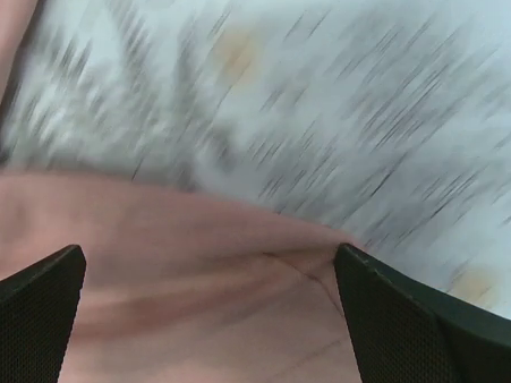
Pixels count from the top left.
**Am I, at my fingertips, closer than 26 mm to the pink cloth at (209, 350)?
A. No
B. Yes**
A

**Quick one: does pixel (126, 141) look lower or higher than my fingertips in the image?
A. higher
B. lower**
A

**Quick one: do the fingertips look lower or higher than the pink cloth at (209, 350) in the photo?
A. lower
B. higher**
B

